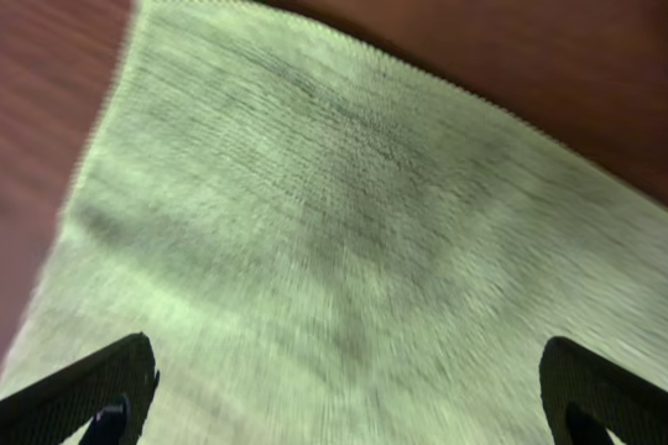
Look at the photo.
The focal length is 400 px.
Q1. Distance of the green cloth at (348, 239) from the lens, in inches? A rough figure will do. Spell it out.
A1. seven inches

